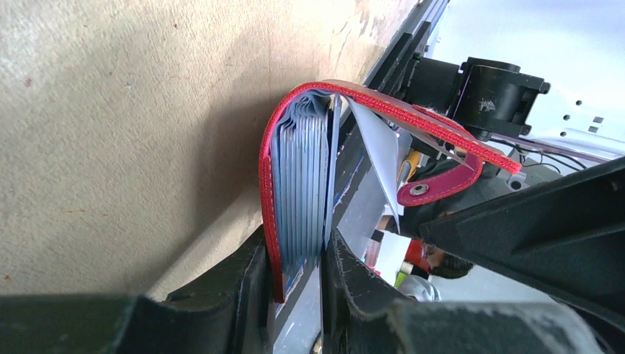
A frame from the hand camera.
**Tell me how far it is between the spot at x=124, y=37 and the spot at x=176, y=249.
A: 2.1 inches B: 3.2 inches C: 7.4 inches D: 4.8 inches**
B

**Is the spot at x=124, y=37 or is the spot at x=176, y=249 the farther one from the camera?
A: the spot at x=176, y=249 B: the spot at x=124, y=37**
A

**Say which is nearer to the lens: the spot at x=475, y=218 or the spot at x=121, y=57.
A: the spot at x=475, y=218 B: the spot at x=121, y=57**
B

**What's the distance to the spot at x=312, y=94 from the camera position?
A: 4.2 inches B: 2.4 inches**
A

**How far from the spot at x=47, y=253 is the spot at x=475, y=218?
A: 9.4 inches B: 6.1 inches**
B

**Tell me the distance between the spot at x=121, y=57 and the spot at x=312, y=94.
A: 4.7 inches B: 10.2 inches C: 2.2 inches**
C

